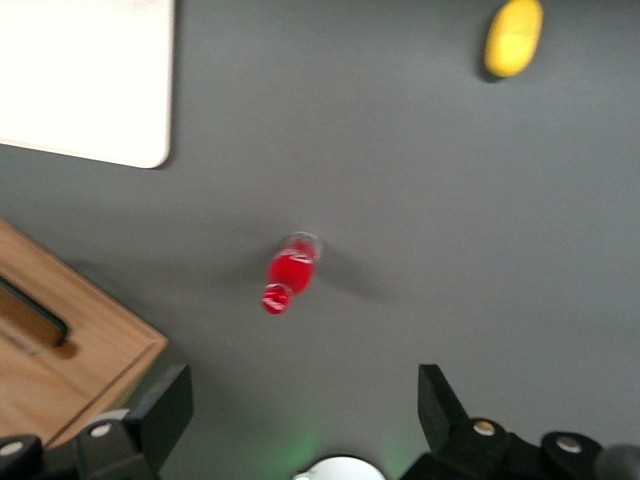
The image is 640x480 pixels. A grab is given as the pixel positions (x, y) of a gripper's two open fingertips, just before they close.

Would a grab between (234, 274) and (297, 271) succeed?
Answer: No

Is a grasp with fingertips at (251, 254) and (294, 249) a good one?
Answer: No

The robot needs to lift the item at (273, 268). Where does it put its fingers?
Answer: [[249, 290], [310, 283]]

